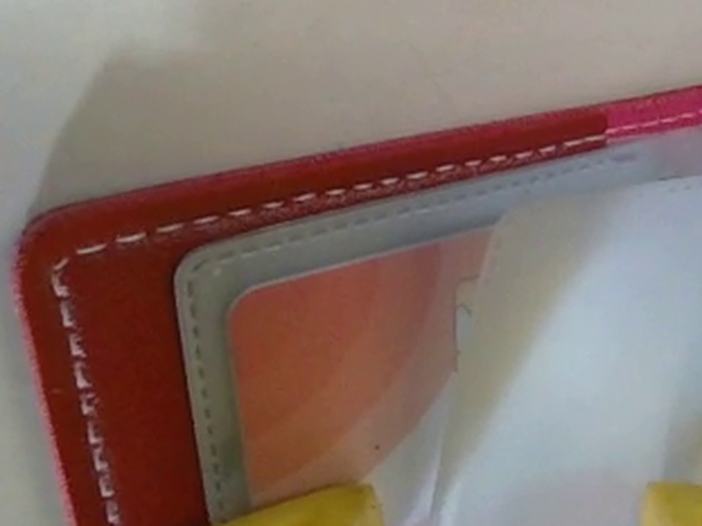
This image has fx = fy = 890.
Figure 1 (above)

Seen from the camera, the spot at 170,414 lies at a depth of eight centimetres.
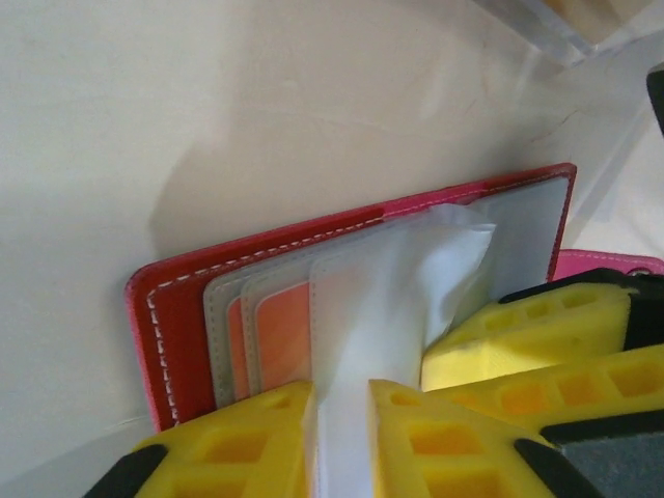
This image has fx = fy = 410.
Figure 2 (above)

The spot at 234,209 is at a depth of eight centimetres.
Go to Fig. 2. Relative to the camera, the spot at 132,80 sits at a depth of six centimetres.
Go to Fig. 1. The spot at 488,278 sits nine centimetres from the camera.
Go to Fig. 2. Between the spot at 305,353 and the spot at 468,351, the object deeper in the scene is the spot at 468,351.
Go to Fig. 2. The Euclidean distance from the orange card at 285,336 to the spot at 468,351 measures seven centimetres.
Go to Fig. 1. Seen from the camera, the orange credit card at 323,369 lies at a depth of nine centimetres.
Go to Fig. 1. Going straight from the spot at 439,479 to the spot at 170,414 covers three centimetres.
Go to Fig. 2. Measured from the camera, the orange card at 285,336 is nine centimetres away.
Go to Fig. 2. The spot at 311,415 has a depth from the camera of nine centimetres.
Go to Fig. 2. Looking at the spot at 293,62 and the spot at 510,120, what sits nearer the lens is the spot at 293,62.
